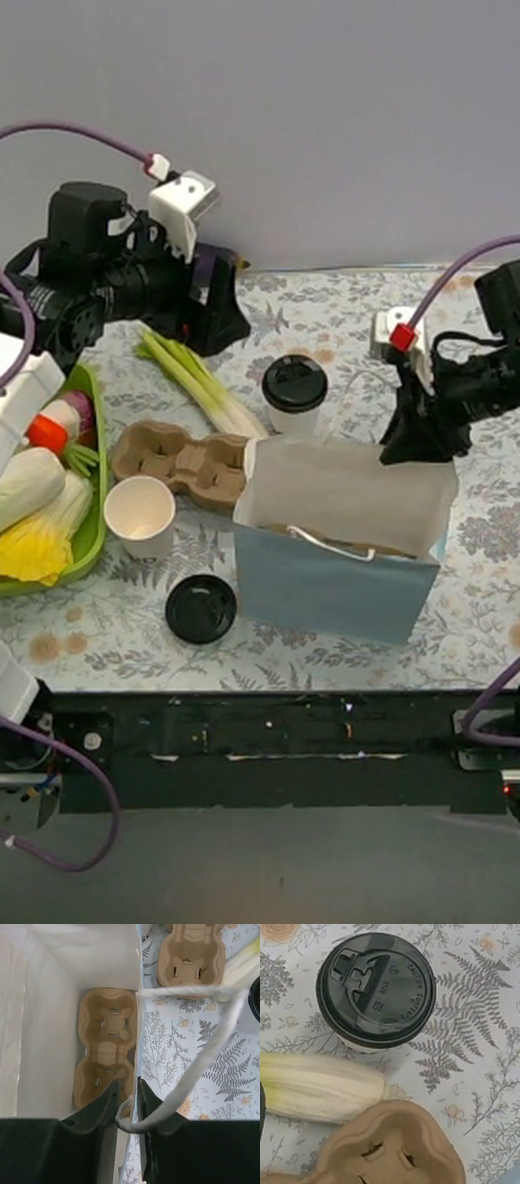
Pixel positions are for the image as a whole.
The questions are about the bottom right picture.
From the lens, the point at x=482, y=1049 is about 49 cm away.
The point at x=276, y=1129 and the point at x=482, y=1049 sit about 21 cm from each other.
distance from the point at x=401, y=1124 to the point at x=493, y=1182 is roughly 12 cm
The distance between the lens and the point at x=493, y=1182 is 46 cm.
